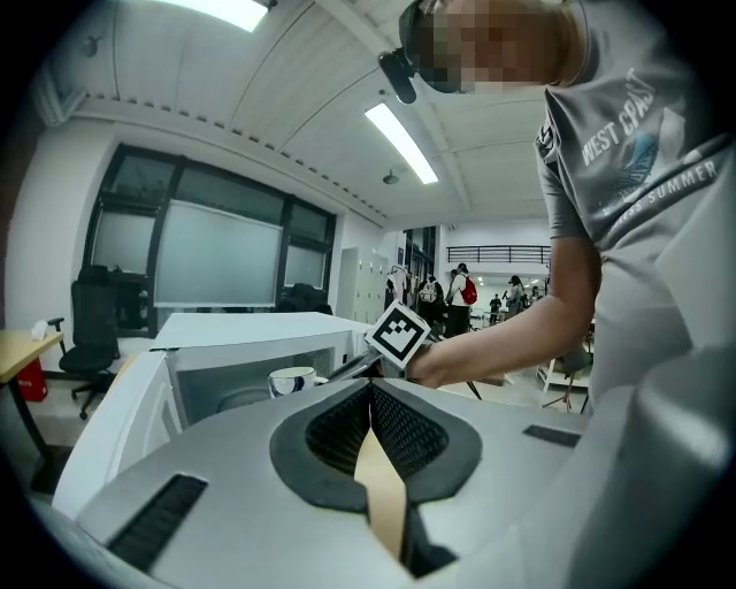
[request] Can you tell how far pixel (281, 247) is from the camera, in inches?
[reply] 98.7 in.
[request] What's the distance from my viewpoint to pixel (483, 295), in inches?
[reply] 175.4 in.
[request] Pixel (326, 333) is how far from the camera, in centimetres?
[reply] 34.7 cm.
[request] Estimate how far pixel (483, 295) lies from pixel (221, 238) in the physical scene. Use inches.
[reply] 232.4 in.
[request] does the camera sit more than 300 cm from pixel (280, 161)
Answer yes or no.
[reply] No.
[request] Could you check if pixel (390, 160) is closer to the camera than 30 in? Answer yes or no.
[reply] No.
